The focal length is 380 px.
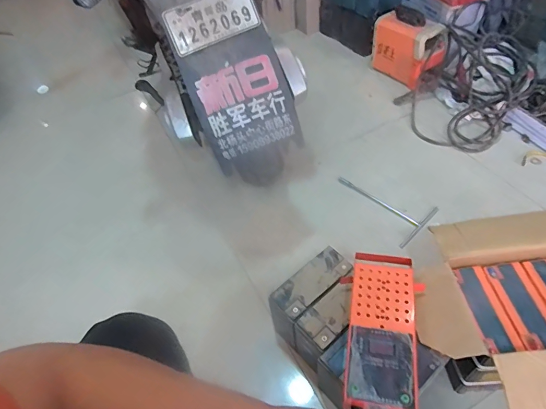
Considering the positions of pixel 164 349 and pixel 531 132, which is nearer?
pixel 164 349

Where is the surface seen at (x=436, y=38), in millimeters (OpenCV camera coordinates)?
(581, -590, 1349)

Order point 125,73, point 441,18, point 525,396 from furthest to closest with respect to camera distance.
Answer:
point 125,73
point 441,18
point 525,396

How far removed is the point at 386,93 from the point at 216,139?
0.883 m

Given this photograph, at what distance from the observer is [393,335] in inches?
24.95

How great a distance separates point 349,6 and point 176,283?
1.242 meters

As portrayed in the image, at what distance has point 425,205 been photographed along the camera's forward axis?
43.17 inches

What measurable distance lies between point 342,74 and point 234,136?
865mm

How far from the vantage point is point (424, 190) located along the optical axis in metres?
1.136

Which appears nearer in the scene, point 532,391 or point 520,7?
point 532,391

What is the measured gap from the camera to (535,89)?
1245mm

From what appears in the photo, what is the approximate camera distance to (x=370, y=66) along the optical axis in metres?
1.621

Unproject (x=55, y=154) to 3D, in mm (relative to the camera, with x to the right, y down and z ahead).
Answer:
(-860, -199, 1503)

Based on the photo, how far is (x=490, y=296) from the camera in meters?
0.725

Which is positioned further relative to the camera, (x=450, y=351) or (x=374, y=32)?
(x=374, y=32)

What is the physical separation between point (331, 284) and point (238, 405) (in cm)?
43.8

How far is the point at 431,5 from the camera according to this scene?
1.396 m

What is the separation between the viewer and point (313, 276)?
0.790 meters

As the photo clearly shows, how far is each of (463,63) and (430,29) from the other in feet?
0.645

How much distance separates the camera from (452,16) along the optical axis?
1337 millimetres

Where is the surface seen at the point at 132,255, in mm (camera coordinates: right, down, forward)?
(-431, 156, 1164)

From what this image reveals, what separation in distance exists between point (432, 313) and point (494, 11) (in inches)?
48.48

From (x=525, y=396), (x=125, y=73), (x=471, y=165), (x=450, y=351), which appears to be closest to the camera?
(x=525, y=396)
